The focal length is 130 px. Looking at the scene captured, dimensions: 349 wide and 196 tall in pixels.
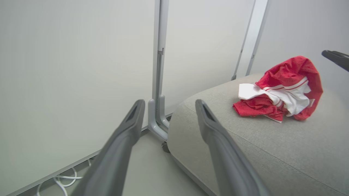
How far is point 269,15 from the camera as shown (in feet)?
3.928

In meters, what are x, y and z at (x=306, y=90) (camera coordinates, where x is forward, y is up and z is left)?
(0.363, 0.009, -0.374)

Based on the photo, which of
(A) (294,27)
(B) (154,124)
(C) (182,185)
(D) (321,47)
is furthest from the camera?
(A) (294,27)

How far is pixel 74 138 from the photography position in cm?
48.4

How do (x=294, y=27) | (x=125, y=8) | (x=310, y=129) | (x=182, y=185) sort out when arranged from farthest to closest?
(x=294, y=27) → (x=182, y=185) → (x=125, y=8) → (x=310, y=129)

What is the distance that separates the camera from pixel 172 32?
661mm

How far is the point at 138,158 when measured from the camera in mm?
649

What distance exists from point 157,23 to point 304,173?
665 millimetres

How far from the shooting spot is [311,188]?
24.3 centimetres

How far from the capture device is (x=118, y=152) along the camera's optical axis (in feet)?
0.212

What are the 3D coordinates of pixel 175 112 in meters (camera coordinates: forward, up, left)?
(0.526, -0.074, -0.006)

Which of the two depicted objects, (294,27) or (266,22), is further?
(266,22)

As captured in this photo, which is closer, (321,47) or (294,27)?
(321,47)

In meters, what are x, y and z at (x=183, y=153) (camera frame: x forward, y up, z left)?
(0.486, -0.218, -0.033)

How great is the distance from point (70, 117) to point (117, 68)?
9.19 inches

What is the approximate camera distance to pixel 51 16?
1.098 feet

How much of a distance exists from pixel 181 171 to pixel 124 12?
69.0 centimetres

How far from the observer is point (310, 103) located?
0.361 meters

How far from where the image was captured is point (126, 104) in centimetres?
60.5

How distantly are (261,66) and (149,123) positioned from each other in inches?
50.50

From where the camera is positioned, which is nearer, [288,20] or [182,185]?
[182,185]

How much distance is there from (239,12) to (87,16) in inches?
45.10

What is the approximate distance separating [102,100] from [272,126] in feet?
1.881
